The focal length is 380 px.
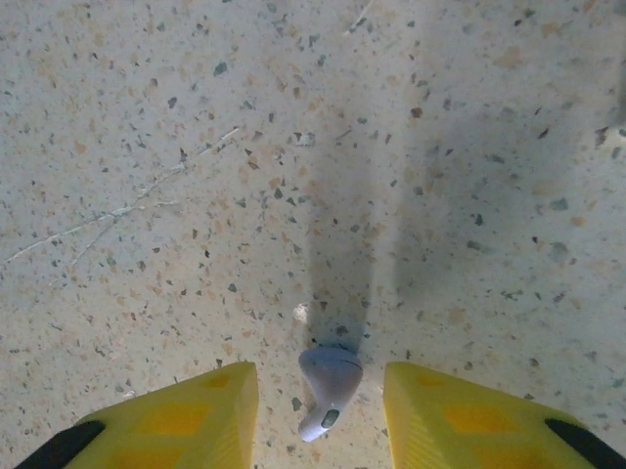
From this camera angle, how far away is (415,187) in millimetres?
89

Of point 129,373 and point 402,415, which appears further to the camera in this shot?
point 129,373

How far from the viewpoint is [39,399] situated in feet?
0.541

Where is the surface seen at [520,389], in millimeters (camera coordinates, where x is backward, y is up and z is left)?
(-87, -35, -47)

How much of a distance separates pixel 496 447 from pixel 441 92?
69 millimetres

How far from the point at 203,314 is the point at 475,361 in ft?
0.259

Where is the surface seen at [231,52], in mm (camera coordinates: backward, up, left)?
(-101, 50, 22)

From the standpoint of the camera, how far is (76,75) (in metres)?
0.125

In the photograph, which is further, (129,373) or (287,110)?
(129,373)

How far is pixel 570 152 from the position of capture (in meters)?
0.076

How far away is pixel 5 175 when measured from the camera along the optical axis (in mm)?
148

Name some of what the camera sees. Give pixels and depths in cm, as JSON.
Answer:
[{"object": "earbud", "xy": [330, 384], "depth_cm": 9.4}, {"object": "speckled table", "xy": [197, 147], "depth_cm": 11.1}]

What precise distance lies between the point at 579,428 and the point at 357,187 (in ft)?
0.207

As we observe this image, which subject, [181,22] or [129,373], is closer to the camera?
[181,22]

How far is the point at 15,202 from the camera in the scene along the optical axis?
14.8cm

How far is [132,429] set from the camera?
62 mm

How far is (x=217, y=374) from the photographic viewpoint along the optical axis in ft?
0.271

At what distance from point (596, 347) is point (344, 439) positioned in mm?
67
